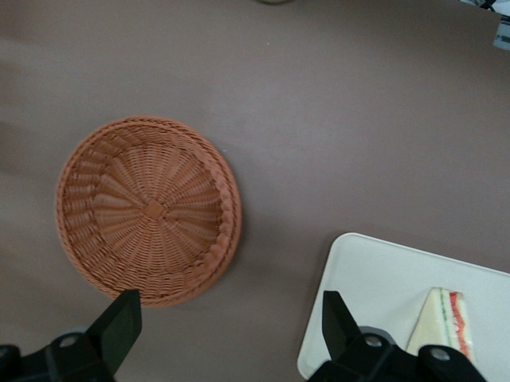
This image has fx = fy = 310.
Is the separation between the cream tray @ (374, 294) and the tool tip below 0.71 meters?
Yes
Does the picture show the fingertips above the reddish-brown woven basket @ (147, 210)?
No
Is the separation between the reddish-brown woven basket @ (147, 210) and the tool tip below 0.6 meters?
Yes
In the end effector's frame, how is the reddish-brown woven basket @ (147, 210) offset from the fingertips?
Left 0.167 meters, then down 0.031 meters, then forward 0.348 meters
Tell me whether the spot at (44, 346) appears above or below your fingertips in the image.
Below
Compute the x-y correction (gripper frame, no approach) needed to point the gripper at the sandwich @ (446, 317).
Right 0.303 meters, then down 0.184 meters
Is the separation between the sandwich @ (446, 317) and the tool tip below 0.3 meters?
No
